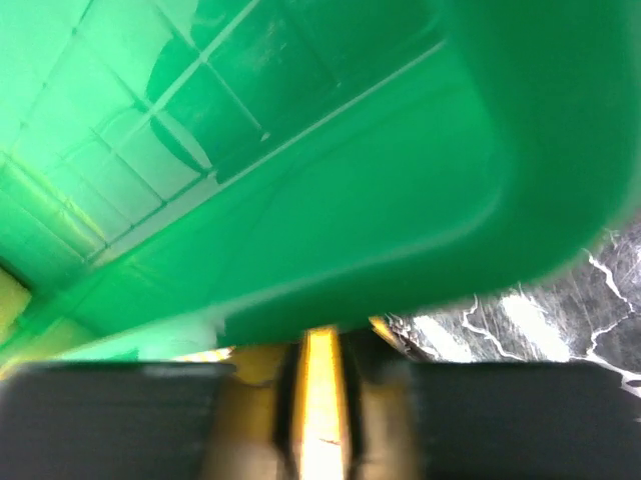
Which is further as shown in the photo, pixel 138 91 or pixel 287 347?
pixel 138 91

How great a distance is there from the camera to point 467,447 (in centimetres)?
3.0

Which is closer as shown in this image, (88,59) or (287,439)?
(287,439)

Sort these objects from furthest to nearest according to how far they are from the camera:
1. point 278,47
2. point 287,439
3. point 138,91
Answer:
point 138,91, point 278,47, point 287,439

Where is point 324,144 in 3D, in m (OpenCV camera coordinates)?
(0.000, -0.028, 0.109)

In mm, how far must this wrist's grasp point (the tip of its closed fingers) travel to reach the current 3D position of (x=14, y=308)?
203

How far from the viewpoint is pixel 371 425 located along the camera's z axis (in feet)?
0.171

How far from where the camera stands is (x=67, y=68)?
0.396 ft

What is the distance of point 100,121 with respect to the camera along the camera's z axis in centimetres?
13.1

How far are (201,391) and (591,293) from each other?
0.121 m

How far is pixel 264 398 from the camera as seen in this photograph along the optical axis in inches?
1.77

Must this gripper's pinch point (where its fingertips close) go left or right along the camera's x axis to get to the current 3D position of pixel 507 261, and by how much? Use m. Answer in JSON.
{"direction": "right", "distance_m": 0.033}

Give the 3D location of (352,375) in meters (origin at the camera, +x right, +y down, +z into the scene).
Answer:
(0.005, 0.024, 0.073)

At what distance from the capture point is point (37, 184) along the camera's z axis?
0.167 meters

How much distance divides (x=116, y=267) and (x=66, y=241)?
2.8 cm

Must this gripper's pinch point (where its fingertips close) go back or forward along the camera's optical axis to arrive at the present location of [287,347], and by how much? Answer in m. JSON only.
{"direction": "back", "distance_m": 0.062}

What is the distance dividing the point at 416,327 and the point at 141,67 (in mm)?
127

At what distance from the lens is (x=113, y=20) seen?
0.345 ft

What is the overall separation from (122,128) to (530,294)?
143 millimetres

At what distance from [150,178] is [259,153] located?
0.160 ft

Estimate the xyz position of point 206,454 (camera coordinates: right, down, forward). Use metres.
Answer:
(-0.011, 0.019, 0.035)

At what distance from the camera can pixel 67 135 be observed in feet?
0.461

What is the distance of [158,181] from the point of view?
140 millimetres

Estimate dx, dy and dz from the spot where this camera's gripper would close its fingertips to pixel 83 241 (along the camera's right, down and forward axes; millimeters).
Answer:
(-113, -21, 36)

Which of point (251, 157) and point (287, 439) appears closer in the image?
point (287, 439)

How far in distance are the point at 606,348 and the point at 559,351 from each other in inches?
0.54

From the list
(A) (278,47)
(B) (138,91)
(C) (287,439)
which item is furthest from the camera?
(B) (138,91)
